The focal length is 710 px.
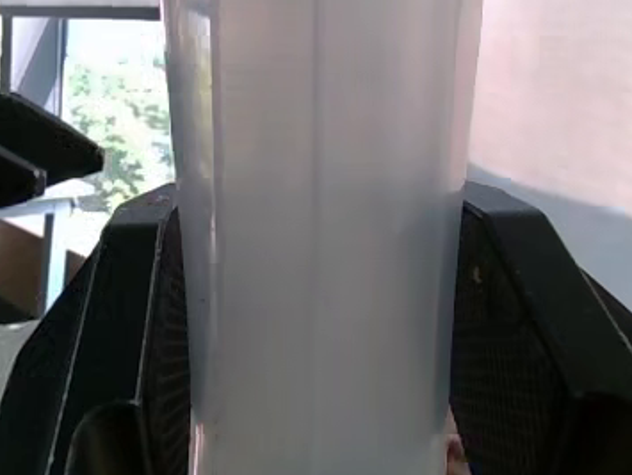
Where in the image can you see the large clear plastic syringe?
[319,198]

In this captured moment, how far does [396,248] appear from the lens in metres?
0.08

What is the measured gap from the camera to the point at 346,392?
0.08 metres

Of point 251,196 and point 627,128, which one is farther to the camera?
point 627,128

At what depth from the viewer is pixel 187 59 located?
74mm

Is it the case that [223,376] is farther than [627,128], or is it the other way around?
[627,128]

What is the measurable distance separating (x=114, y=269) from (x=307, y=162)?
0.02 metres

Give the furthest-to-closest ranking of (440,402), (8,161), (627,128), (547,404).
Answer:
(627,128), (8,161), (440,402), (547,404)

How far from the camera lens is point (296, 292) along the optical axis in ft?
0.26

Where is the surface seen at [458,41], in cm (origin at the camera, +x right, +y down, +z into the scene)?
(1.5, -2.0, 7.4)

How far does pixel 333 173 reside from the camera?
0.07 metres

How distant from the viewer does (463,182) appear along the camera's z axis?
0.08 metres

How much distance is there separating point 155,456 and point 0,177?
77mm

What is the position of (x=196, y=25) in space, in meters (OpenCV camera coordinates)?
(-0.013, -0.022, 0.072)

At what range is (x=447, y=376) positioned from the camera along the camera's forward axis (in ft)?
0.29

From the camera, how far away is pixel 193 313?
8.4 centimetres

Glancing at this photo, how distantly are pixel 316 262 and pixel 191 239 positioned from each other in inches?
0.60
